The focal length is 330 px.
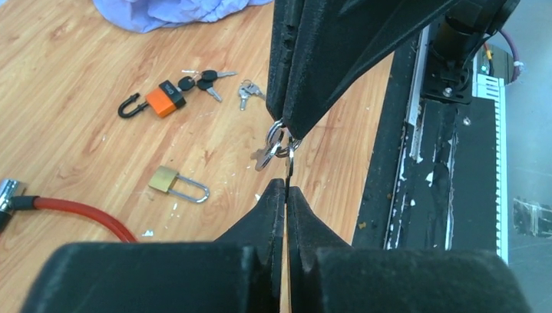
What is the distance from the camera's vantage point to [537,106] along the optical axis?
1.493 ft

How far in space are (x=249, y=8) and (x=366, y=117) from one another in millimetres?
301

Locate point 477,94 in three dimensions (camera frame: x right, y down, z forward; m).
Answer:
(0.293, -0.089, 0.468)

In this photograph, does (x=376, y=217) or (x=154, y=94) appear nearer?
(x=376, y=217)

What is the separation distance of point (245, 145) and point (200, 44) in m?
0.213

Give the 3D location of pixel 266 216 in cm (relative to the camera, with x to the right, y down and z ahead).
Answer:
(-0.3, 1.8, 10.2)

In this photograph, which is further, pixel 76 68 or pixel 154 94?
pixel 76 68

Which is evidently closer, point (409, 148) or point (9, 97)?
point (409, 148)

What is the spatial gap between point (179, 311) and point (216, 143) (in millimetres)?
421

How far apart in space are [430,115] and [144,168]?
39.2cm

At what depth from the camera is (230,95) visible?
0.485 metres

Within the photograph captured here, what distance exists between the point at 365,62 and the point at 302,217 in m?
0.053

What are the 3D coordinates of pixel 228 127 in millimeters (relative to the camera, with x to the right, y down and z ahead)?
(-65, -40, 457)

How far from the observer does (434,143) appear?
432 millimetres

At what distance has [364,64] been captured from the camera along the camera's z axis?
106 mm

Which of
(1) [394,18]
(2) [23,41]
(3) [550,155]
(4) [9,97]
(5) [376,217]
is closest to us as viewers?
(1) [394,18]

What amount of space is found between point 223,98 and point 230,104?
17 millimetres

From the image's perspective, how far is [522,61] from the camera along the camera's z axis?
499mm

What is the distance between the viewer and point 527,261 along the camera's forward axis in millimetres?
353

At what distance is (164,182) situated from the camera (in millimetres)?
406

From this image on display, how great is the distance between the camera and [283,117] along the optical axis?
0.098 meters

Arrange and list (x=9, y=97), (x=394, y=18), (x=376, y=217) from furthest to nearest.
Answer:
(x=9, y=97), (x=376, y=217), (x=394, y=18)

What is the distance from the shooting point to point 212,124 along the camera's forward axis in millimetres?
460
